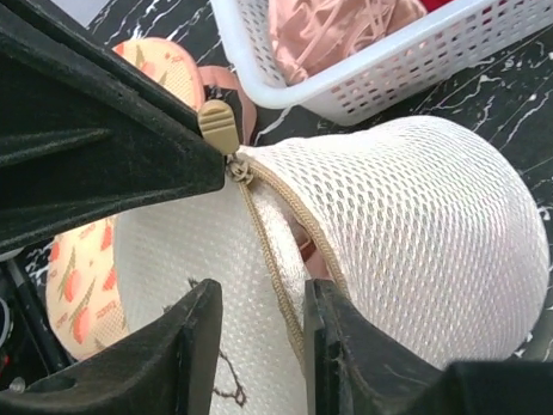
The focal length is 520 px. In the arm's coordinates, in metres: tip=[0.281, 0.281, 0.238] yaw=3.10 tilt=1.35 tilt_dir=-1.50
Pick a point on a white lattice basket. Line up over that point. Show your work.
White lattice basket: at (382, 83)
Where the gripper would land: (269, 294)
Error right in the picture: about 0.008 m
Error up in the picture: about 0.197 m
Picture right, in the arm's axes = (cos(yaw), sin(yaw)) = (cos(3.10), sin(3.10)) = (-0.999, 0.042)
Picture up, in the arm's axes = (-sin(yaw), cos(yaw)) = (-0.042, -0.999)
Move = error right * picture right + error up * picture up = 0.008 * (-0.999, 0.042) + 0.197 * (-0.042, -0.999) = (-0.016, -0.196) m
Target = tip + move = (0.281, 0.281) + (-0.016, -0.196) = (0.265, 0.085) m
Distance to move = sqrt((-0.016)^2 + (-0.196)^2) = 0.197 m
Lined up to begin with (within 0.02 m)? 0.197 >= 0.02, so no
